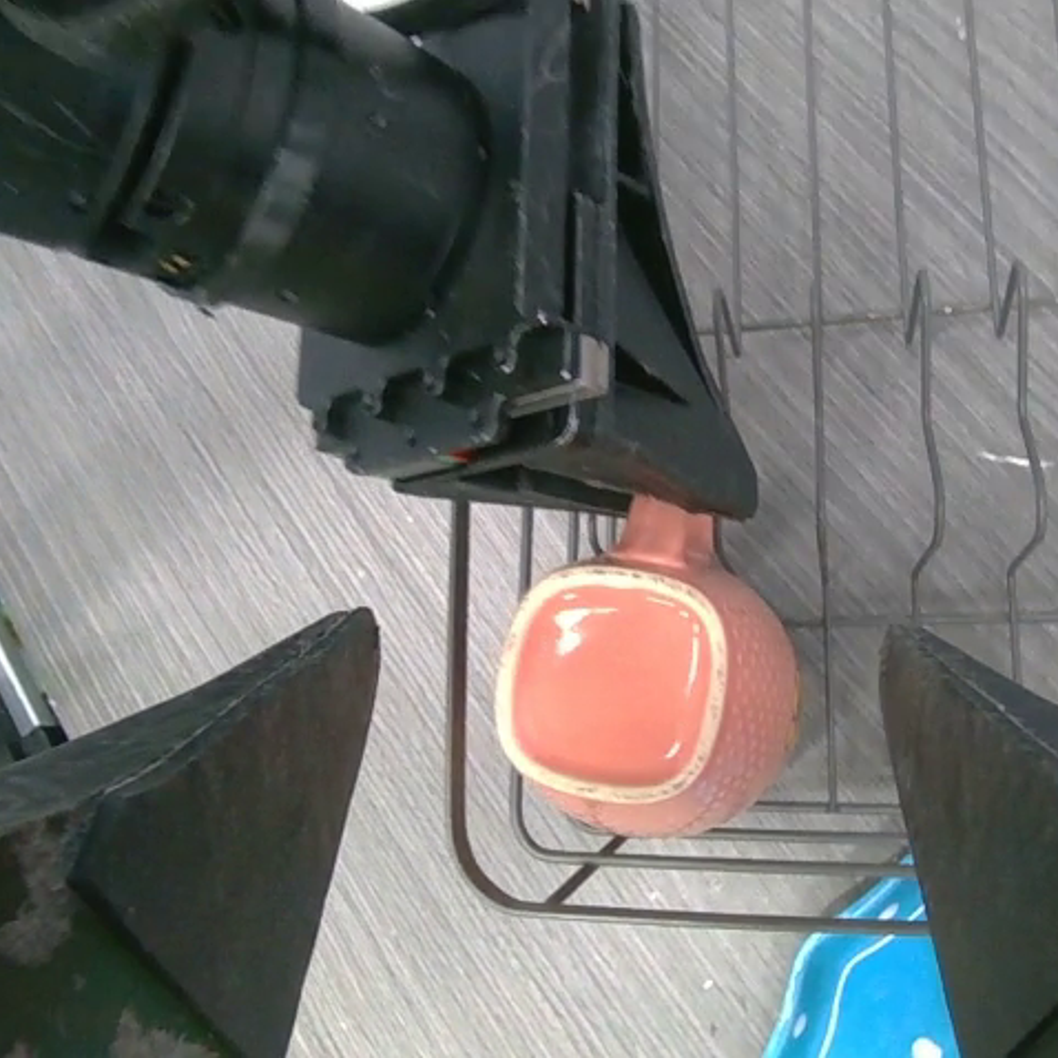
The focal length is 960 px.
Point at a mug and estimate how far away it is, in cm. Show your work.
Location: (649, 693)
Edges: (553, 572), (751, 804)
Size in the image = sqrt((751 - 553)^2 + (804 - 572)^2) = 305 px
Physical size: about 7.1 cm
Depth = focal length * physical size / size in the image = 960 * 7.1 / 305 = 22.3 cm
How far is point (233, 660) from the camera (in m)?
0.40
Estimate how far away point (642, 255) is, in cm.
21.6
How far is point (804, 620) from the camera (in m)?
0.35
